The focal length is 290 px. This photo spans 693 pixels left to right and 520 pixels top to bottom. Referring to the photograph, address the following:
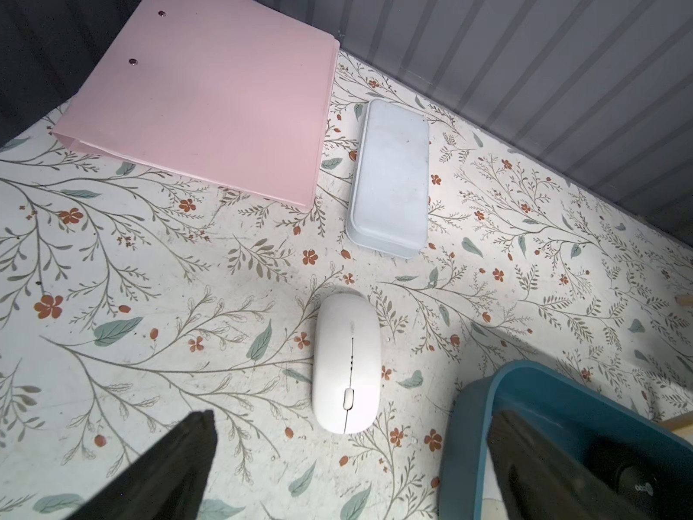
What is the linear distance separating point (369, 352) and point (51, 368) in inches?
9.25

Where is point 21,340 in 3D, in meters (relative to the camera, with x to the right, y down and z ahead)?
(-0.236, 0.055, 0.213)

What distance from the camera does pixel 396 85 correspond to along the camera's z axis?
460 mm

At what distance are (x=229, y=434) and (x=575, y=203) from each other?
1.832 ft

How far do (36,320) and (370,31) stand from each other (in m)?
0.52

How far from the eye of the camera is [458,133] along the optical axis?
17.81 inches

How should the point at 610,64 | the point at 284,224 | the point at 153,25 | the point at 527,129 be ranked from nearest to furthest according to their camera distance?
1. the point at 284,224
2. the point at 153,25
3. the point at 610,64
4. the point at 527,129

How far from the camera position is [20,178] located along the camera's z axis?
0.26 meters

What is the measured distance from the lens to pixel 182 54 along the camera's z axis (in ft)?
1.12

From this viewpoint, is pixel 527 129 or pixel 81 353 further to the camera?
pixel 527 129

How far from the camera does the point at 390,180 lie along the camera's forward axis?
333 mm

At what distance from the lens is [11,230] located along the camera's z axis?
0.783ft

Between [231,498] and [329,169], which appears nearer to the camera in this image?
[231,498]

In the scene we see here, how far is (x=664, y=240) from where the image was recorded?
495 mm

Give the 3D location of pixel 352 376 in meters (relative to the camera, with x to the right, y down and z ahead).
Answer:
(0.005, 0.089, 0.238)

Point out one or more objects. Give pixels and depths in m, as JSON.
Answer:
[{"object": "slim white mouse", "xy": [346, 365], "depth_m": 0.240}]

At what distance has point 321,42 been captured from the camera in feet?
1.44

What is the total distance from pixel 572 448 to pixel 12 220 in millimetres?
549
